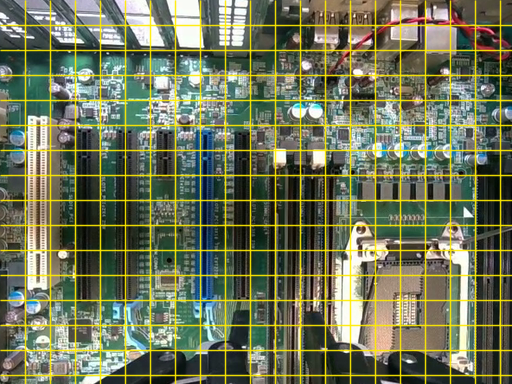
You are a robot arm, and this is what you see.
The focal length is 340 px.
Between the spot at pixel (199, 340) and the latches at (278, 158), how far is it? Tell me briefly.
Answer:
Estimated: 108 mm.
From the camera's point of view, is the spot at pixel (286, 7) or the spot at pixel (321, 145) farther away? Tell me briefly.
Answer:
The spot at pixel (321, 145) is farther.
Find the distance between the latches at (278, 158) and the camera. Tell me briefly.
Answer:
Close to 171 mm.
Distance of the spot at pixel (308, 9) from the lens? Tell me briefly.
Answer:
165 mm from the camera.
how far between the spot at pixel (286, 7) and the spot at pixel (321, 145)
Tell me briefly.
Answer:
About 72 mm, straight-line.
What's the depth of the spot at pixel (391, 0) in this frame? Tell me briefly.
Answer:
The spot at pixel (391, 0) sits about 166 mm away.
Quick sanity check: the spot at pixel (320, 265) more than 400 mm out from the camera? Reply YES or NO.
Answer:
NO
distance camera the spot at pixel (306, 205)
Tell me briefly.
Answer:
Approximately 189 mm.
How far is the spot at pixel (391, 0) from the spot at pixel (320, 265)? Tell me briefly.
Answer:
About 141 mm apart.
